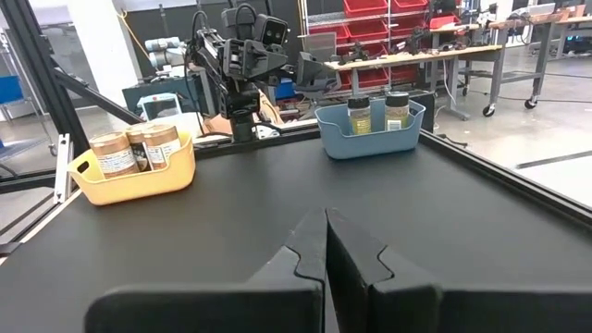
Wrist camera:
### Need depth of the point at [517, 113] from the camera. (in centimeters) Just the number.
319.5

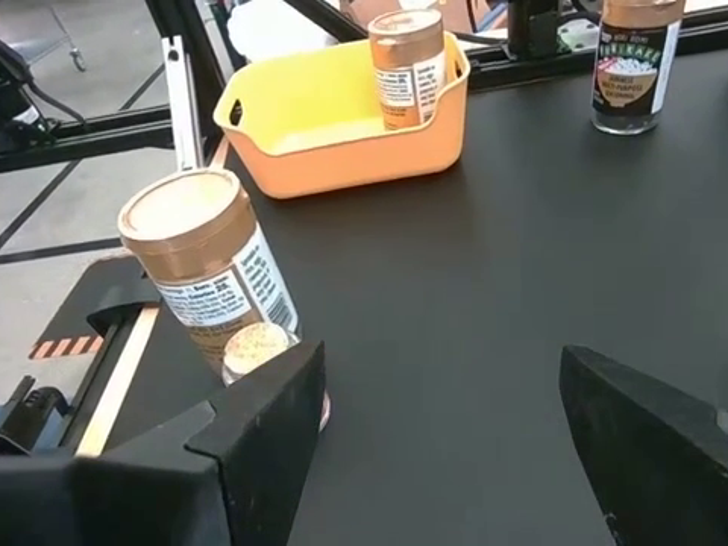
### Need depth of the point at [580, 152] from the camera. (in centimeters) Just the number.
39.5

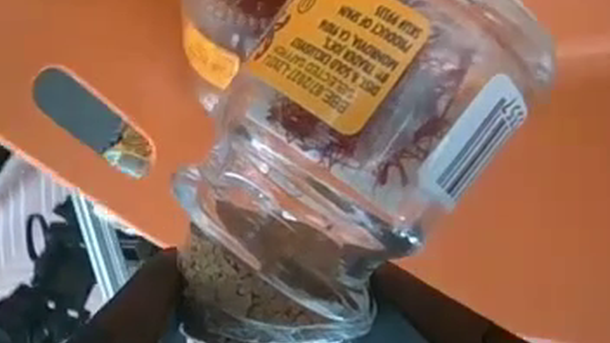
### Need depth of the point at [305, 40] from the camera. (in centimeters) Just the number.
8.8

